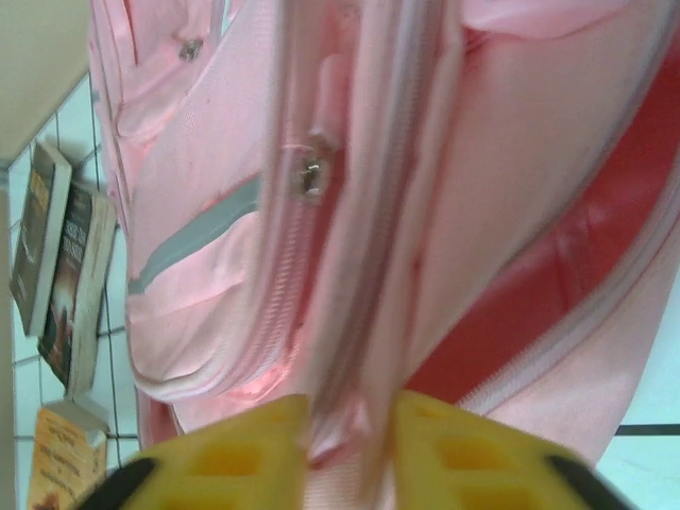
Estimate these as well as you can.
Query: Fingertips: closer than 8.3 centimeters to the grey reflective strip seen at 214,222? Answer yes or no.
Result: no
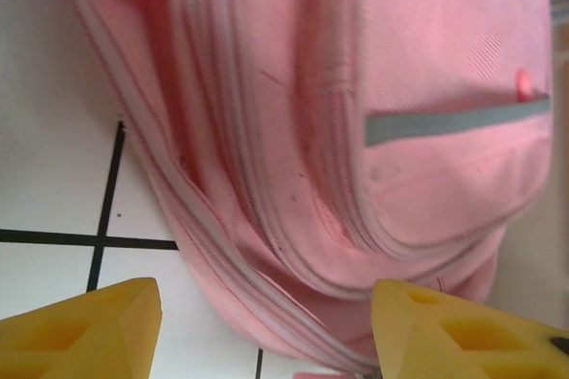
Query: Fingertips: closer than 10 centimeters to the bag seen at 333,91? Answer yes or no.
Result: yes
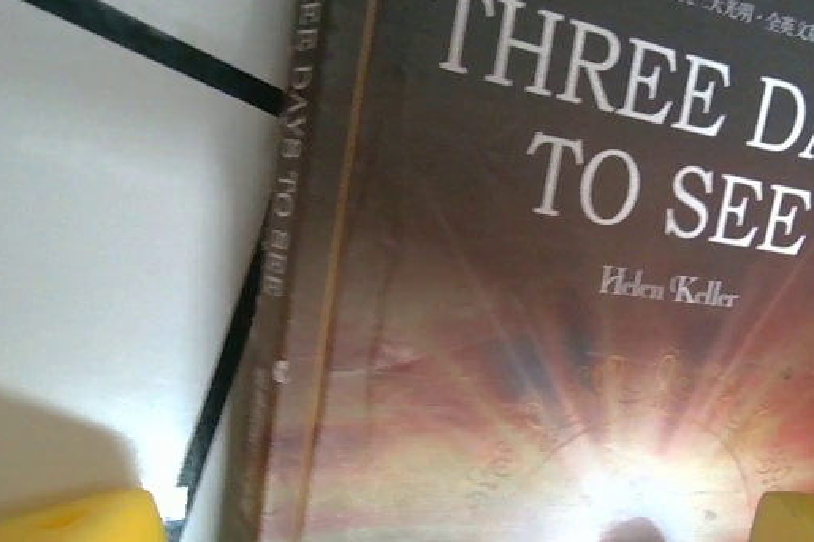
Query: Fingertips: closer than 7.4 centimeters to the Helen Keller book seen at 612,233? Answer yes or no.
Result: yes
